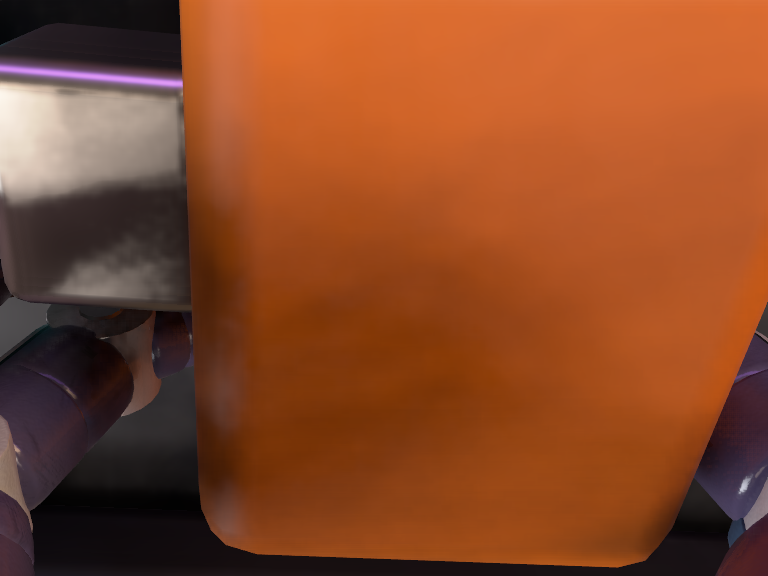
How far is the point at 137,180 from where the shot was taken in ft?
0.255

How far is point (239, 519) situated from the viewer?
3.13 inches

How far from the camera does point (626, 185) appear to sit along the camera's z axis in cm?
6.1

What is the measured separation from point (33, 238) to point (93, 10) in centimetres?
8.5

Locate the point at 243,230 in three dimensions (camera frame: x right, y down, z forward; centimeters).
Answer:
(-1.2, -0.5, 6.2)

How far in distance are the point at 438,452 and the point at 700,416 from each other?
28 millimetres

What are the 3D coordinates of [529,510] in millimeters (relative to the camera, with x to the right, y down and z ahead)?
(16, 25, 80)

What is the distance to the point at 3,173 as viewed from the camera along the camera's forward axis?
0.252 ft

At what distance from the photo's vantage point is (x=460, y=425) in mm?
73

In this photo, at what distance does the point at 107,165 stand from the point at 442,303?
0.131ft

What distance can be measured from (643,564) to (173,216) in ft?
0.605

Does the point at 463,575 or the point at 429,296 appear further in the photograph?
the point at 463,575

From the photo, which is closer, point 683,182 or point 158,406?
point 683,182

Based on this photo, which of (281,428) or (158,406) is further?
(158,406)

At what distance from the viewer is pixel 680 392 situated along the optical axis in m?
0.072

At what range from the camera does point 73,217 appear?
0.261 feet

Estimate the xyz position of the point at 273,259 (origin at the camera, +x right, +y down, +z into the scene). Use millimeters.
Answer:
(-10, -3, 63)

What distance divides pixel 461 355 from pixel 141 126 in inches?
1.63

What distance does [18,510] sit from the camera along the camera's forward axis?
8.2 cm

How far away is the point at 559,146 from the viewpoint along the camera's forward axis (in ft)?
0.193

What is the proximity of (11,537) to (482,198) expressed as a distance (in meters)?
0.064
